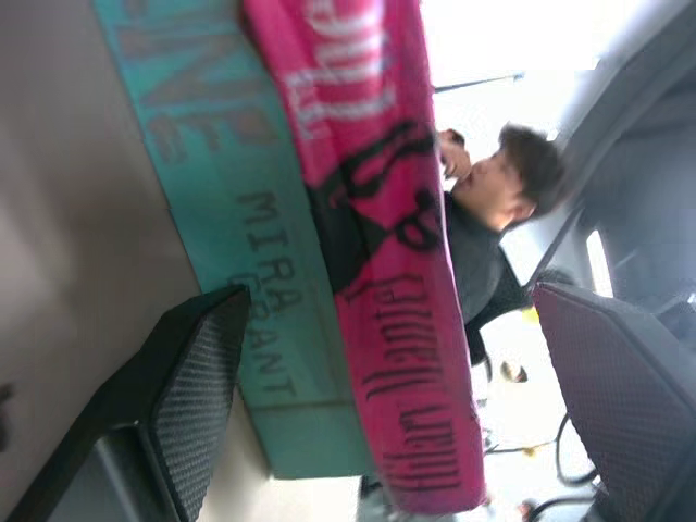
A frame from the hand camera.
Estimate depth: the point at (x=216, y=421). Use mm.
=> 78
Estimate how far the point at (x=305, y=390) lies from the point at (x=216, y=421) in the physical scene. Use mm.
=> 35
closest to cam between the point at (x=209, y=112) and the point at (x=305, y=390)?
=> point at (x=209, y=112)
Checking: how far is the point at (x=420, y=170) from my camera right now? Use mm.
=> 79
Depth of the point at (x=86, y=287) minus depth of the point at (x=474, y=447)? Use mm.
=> -37
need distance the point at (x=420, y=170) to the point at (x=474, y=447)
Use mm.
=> 71
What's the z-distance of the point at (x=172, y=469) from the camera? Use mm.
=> 63
